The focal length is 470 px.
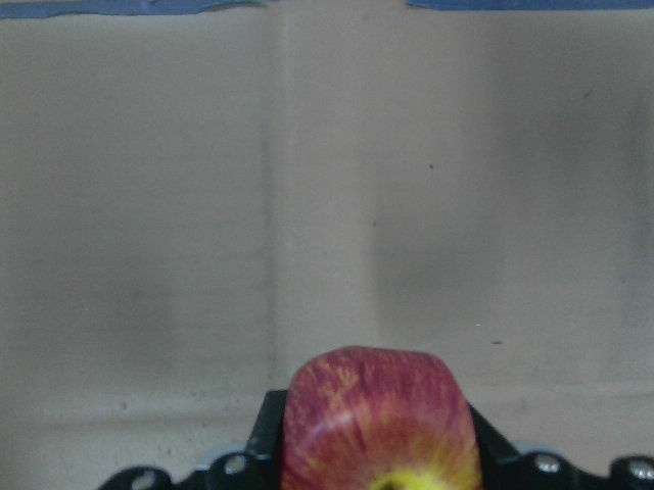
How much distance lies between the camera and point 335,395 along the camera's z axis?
0.127 metres

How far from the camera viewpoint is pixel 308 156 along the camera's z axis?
27.4cm

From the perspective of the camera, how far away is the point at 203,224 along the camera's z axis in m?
0.271

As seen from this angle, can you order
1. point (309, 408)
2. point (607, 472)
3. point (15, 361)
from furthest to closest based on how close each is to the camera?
point (15, 361) → point (309, 408) → point (607, 472)

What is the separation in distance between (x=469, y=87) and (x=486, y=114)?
0.019 m

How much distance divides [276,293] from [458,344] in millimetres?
111

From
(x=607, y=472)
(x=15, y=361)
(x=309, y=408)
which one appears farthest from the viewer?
(x=15, y=361)

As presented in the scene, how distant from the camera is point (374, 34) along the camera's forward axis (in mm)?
276

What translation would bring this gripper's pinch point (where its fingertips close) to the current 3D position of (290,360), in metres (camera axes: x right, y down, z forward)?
(-0.034, 0.008, 0.113)

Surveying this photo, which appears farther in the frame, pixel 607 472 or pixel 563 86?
pixel 563 86

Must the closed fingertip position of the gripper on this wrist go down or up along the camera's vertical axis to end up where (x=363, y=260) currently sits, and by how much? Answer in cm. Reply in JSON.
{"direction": "up", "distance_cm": 4.9}

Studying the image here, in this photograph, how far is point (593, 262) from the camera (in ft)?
0.931

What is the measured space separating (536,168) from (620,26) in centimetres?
10.1

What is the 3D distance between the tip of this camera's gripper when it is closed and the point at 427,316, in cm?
12.8

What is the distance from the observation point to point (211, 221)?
0.890 feet

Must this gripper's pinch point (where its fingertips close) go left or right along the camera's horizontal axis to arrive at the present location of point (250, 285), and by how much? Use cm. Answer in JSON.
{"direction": "left", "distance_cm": 5.7}

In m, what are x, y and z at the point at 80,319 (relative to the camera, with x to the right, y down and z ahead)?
(-0.140, 0.041, 0.268)

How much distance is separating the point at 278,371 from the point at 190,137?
0.143m

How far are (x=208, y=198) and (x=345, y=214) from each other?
0.079m

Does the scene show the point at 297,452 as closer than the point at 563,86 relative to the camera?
Yes

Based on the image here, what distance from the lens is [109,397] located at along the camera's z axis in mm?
268

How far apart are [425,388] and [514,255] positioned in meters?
0.178

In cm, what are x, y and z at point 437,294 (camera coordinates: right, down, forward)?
(6.4, 2.8, 27.9)

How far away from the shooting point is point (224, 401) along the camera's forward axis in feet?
0.891

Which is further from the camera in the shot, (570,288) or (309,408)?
(570,288)

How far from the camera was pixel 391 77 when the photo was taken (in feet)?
0.907

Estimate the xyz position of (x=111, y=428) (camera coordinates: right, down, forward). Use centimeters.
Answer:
(-12.3, 10.3, 26.8)
